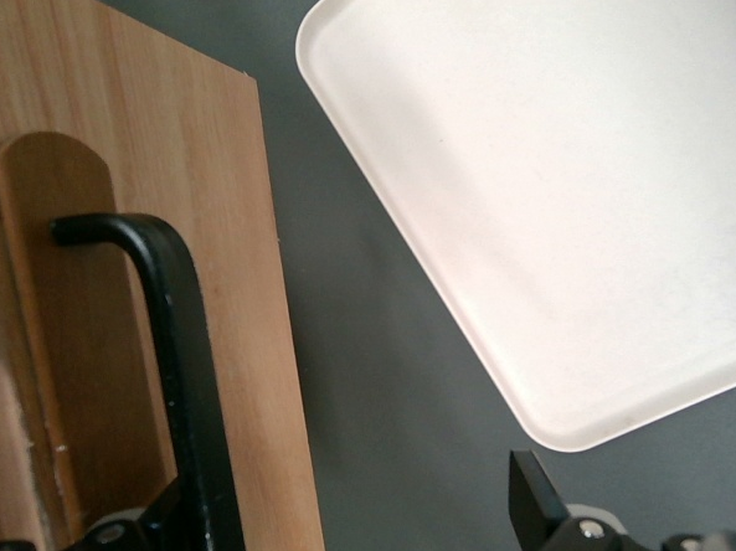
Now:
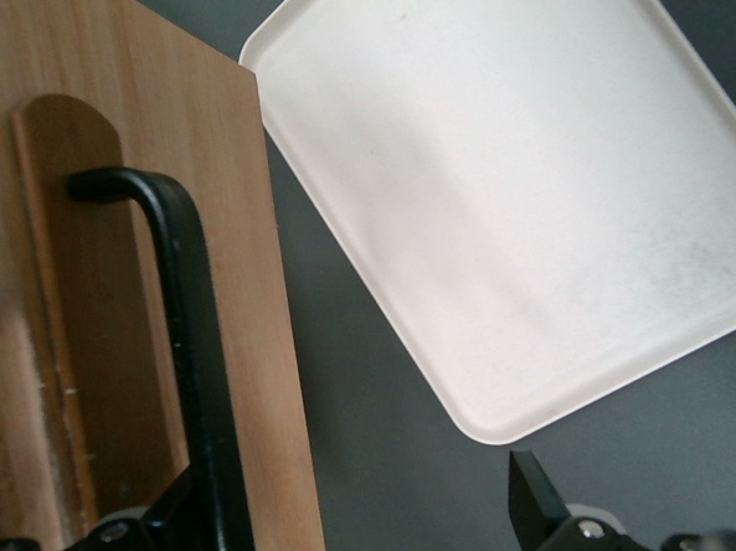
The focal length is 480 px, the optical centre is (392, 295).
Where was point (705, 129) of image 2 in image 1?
out of view
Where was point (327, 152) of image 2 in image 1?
[392, 139]
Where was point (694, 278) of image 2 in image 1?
out of view
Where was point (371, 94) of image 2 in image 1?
[444, 78]
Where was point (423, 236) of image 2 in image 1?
[496, 232]
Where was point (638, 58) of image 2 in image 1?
out of view
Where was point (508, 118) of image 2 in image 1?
[596, 107]
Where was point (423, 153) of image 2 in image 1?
[500, 143]
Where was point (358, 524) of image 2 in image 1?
[412, 526]
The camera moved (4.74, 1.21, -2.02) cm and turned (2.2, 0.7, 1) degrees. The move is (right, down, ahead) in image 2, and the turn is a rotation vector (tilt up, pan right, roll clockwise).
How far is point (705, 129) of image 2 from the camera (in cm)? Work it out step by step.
Match in image 1: out of view, so can't triangulate
Depth ≈ 31.0 cm
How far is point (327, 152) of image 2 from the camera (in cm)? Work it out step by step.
Match in image 1: (392, 139)
Lens distortion: small
With the camera's turn undone = (392, 139) rotated by (-2.2, -0.7, -1) degrees = (384, 159)
Shift in x = 384 − 327 = 57 px
Pixels from centre = 384 − 392 = -8 px
Depth = (focal length × move right − pixels from centre × move ahead) / shift = (480 × 4.74 − (-8) × (-2.02)) / 57 = (2275.2 − 16.16) / 57 = 2259.04 / 57 = 39.6 cm
